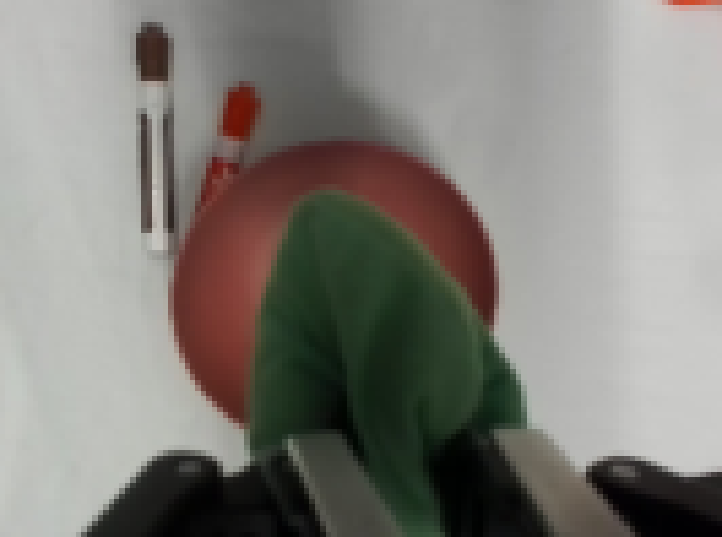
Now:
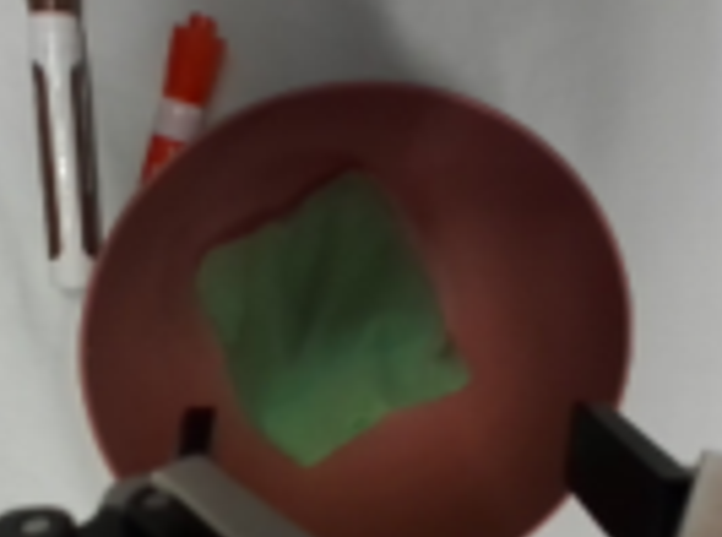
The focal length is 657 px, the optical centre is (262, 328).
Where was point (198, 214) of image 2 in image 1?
[240, 209]
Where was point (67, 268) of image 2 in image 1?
[155, 239]
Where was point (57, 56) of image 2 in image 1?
[155, 108]
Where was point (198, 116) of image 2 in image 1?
[241, 146]
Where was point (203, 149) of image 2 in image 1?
[248, 175]
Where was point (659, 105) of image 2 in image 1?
[535, 146]
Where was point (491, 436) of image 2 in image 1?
hidden
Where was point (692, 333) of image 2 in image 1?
[558, 294]
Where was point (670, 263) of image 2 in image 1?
[543, 247]
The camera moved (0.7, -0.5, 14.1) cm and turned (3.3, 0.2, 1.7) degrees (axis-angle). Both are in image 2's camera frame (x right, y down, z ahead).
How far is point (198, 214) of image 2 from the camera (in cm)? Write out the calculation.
In image 1: (240, 209)
Lens distortion: small
With the camera's turn undone = (240, 209) rotated by (-3.3, -0.2, -1.7) degrees = (235, 248)
Disparity in x = 235 − 198 = 37 px
Pixels from centre = 235 − 262 = -27 px
Depth = (focal length × move right − pixels from centre × move ahead) / disparity = (657 × 0.7 − (-27) × 14.1) / 37 = (459.9 − (-380.7)) / 37 = 840.6 / 37 = 22.7 cm
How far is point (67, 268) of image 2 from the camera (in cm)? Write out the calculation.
In image 1: (155, 239)
Lens distortion: small
With the camera's turn undone = (155, 239) rotated by (-3.3, -0.2, -1.7) degrees = (151, 280)
Disparity in x = 151 − 67 = 84 px
Pixels from centre = 151 − 262 = -111 px
Depth = (focal length × move right − pixels from centre × move ahead) / disparity = (657 × 0.7 − (-111) × 14.1) / 84 = (459.9 − (-1565.1)) / 84 = 2025 / 84 = 24.1 cm
